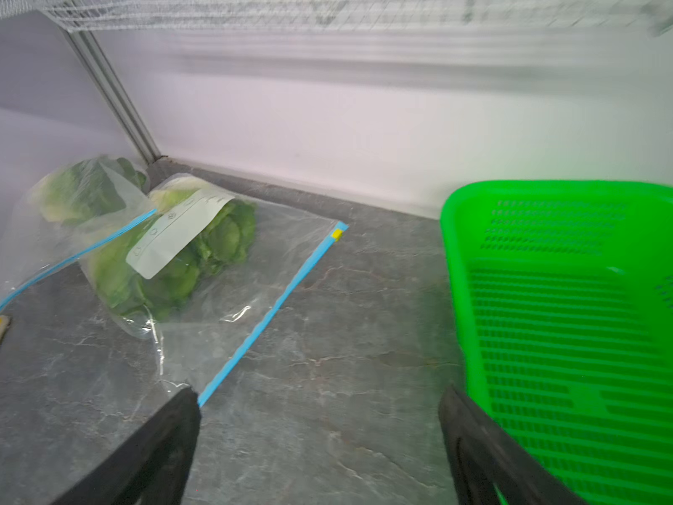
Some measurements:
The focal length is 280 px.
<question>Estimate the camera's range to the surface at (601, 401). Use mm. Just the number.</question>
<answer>283</answer>
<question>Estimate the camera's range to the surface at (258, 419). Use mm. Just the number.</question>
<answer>290</answer>
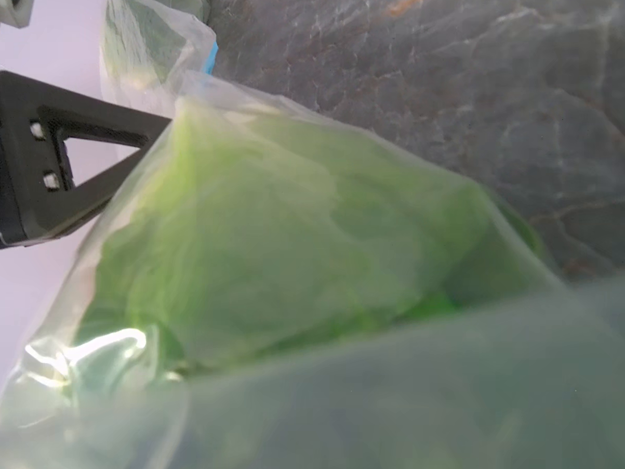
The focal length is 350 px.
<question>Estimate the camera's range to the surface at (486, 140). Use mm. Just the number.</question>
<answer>130</answer>
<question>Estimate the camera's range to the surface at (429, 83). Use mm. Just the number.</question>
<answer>151</answer>
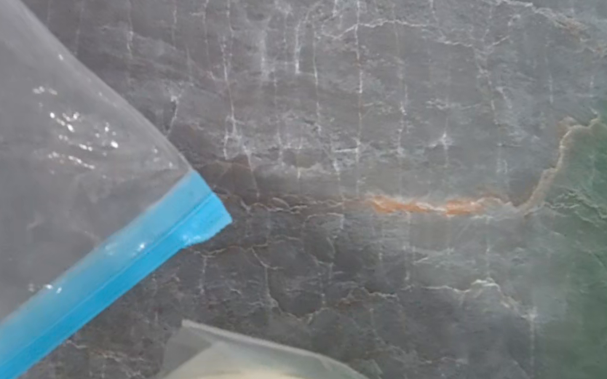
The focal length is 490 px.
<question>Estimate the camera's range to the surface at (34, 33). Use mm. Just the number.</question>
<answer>145</answer>
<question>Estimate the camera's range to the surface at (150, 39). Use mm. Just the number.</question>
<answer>165</answer>
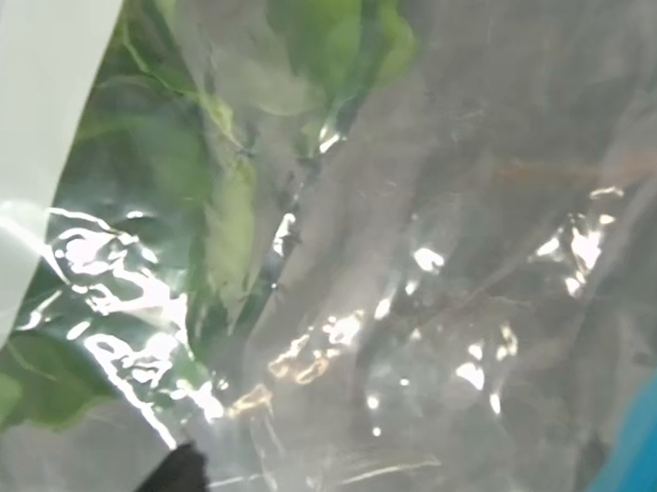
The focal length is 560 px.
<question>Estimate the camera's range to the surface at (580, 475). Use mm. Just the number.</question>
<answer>131</answer>
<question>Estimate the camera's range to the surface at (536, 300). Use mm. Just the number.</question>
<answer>142</answer>
